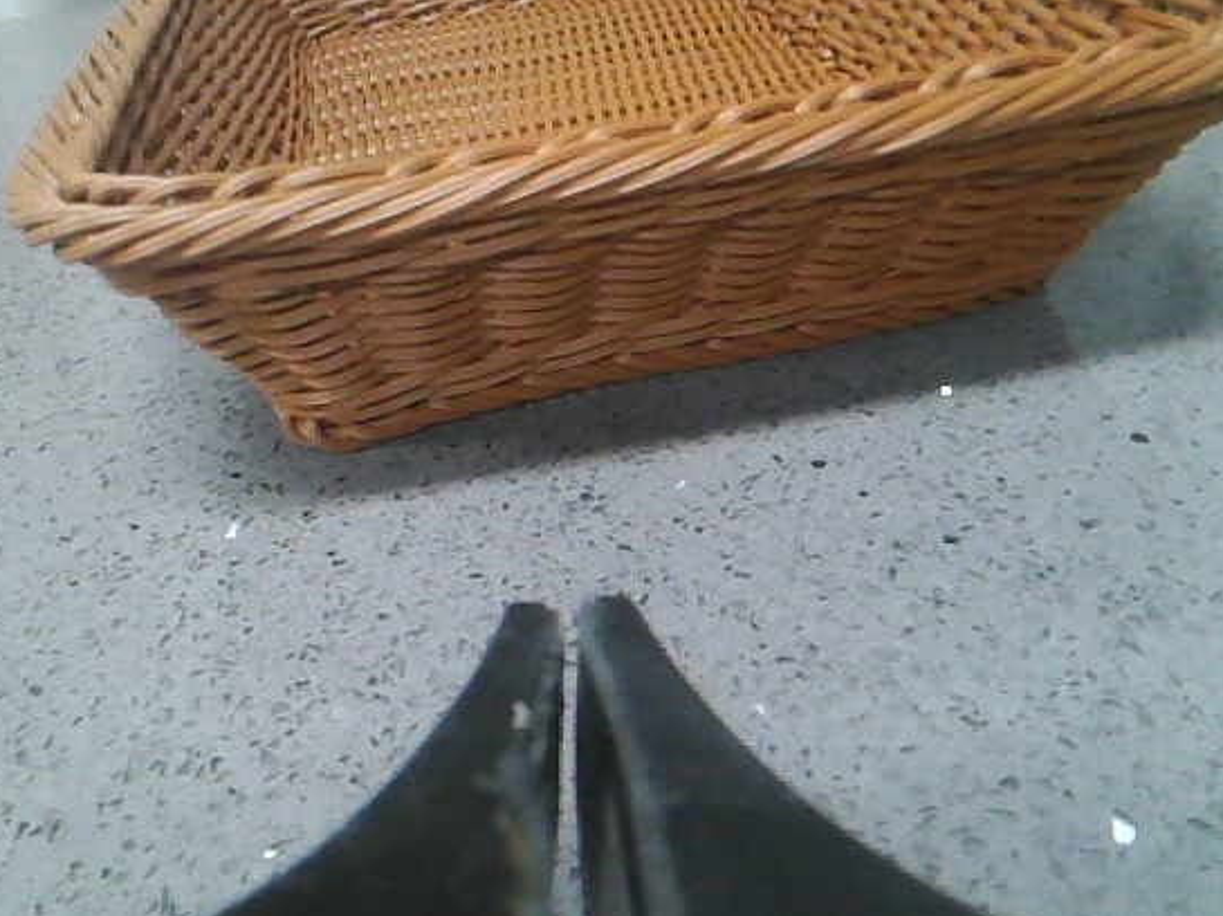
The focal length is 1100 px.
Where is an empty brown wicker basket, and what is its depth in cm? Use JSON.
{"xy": [629, 261], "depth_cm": 20.3}
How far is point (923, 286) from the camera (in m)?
0.230
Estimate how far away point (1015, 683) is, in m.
0.167
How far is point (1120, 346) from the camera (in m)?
0.235
